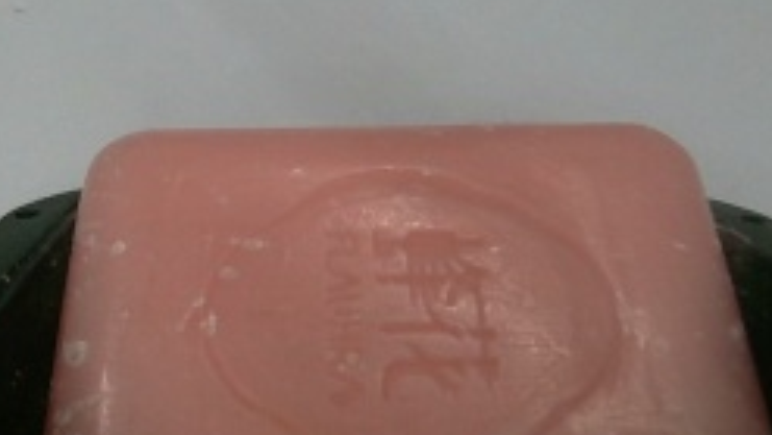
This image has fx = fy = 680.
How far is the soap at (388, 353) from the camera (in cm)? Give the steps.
Real span ≈ 7.2 cm
Edges: (57, 353), (748, 353)
Span in pixels = 748 − 57 = 691 px
Distance = focal length × real span ÷ span in pixels = 680 × 7.2 ÷ 691 = 7.1 cm
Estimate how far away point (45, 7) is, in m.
0.130
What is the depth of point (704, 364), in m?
0.068
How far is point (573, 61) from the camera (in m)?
0.124
